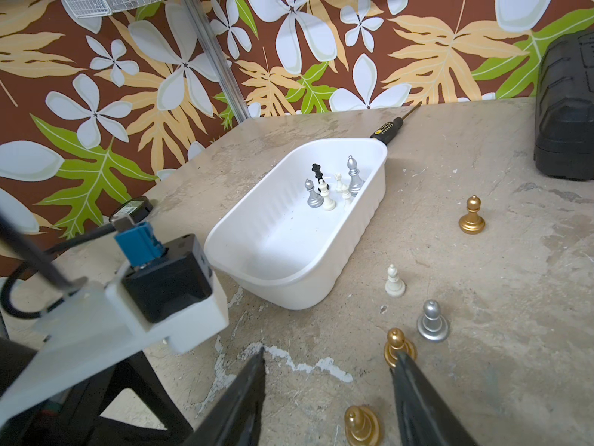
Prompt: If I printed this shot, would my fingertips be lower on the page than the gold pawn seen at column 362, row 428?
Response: No.

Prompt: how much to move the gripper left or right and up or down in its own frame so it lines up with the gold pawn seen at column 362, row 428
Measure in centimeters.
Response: Go 2.2 cm right and 10.0 cm down.

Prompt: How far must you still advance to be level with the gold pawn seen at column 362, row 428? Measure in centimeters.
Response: Still 3.1 cm.

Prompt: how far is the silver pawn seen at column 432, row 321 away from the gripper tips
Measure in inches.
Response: 5.6 in, roughly.

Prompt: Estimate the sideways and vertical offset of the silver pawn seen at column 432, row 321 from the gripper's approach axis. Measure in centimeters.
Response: It's 8.4 cm right and 7.1 cm down.

